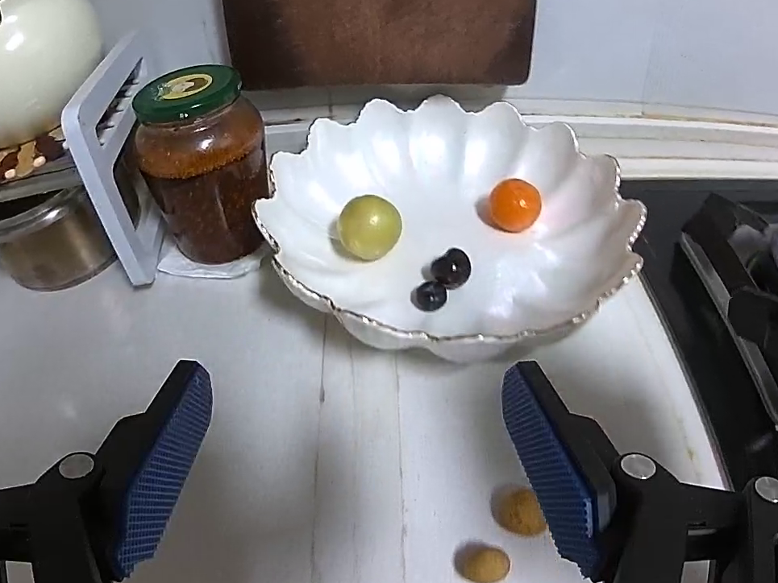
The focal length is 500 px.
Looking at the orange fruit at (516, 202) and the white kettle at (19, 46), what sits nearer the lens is the white kettle.
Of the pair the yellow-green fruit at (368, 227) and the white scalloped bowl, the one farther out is the white scalloped bowl.
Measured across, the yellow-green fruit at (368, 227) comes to 2 inches.
